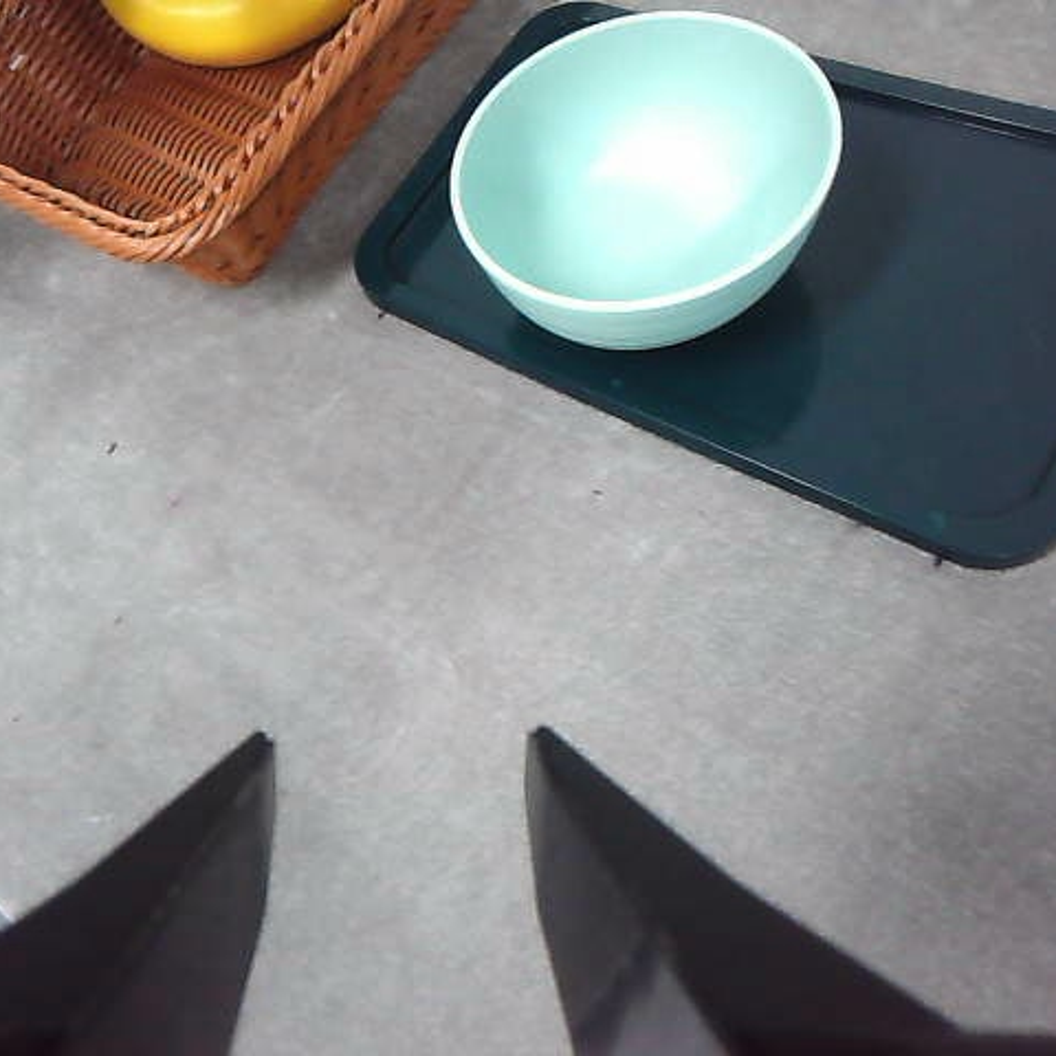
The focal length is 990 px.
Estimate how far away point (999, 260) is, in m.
0.33
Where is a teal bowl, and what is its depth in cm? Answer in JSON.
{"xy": [645, 170], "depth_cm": 36.7}
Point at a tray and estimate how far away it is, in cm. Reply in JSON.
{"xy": [898, 386], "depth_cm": 31.7}
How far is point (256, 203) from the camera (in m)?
0.39
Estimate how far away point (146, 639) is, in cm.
36.0
